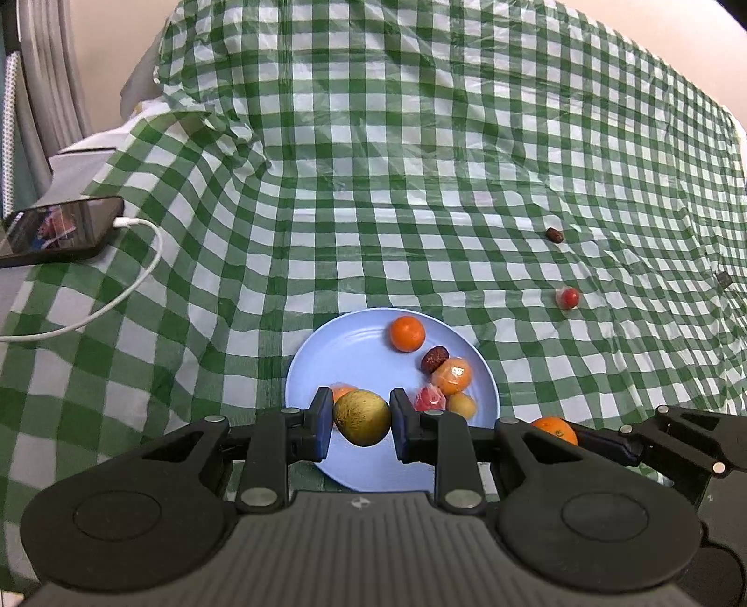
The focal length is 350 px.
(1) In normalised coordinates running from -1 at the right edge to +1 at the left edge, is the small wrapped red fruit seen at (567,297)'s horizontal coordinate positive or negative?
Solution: negative
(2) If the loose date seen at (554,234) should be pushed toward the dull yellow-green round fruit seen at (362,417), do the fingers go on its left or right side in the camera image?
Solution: right
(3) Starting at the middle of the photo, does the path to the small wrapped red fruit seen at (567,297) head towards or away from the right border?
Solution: towards
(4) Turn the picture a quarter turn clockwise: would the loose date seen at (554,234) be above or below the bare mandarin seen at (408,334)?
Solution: below
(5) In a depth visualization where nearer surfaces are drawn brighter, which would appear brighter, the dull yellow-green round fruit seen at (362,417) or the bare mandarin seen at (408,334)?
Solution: the dull yellow-green round fruit
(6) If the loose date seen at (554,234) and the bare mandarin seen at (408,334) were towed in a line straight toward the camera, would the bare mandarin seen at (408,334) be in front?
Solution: yes
